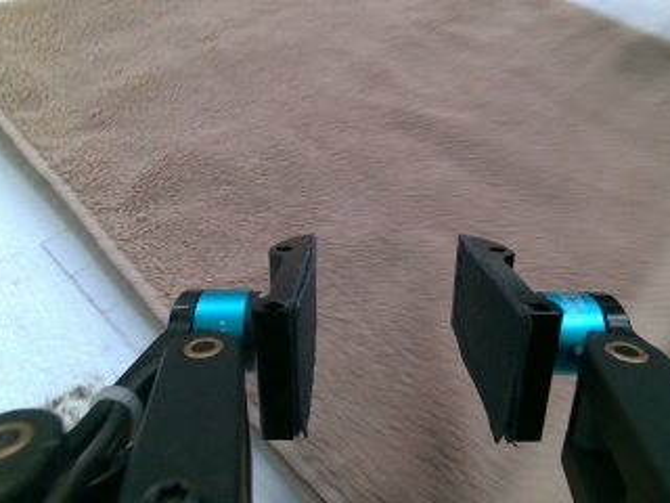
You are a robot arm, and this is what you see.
Measured from the camera, is point (426, 457) farther than the towel seen at (423, 135)?
Answer:
No
Between point (514, 357) and point (480, 68), which is at greater depth?
Answer:
point (480, 68)
Is the distance from the camera to point (350, 76) greater than the distance to point (325, 453)?
Answer:
Yes
How do point (635, 70) and point (532, 434) compare, which is closer to the camera?
Answer:
point (532, 434)
I'd like to know the distance between the towel seen at (423, 135) and point (635, 70). (in cm) Just the number.
Answer:
16.8
